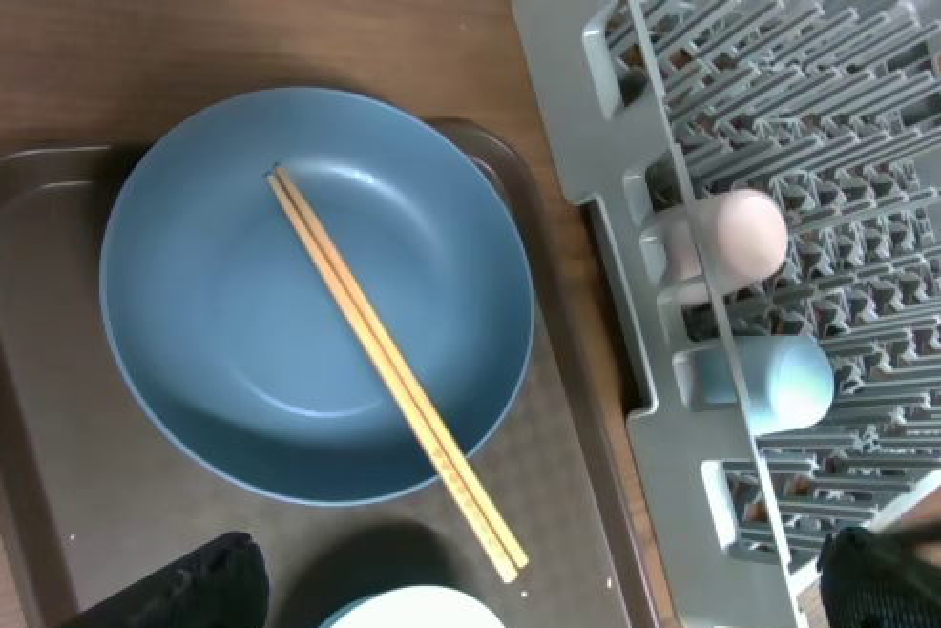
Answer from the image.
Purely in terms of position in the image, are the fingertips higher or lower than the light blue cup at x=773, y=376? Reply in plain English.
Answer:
The fingertips are lower in the image.
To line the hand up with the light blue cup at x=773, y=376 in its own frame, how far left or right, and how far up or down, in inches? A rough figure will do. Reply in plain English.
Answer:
To line the gripper up with the light blue cup at x=773, y=376 in its own frame, it should move 6 inches to the right and 4 inches down.
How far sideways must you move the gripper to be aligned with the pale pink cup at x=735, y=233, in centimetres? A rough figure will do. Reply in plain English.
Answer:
The lateral move that lines the hand up with the pale pink cup at x=735, y=233 is 12 centimetres to the right.
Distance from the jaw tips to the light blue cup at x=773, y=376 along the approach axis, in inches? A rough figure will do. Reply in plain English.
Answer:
The along-axis distance from the fingertips to the light blue cup at x=773, y=376 works out to 10 inches.
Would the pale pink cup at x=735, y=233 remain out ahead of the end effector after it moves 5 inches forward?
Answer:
Yes.
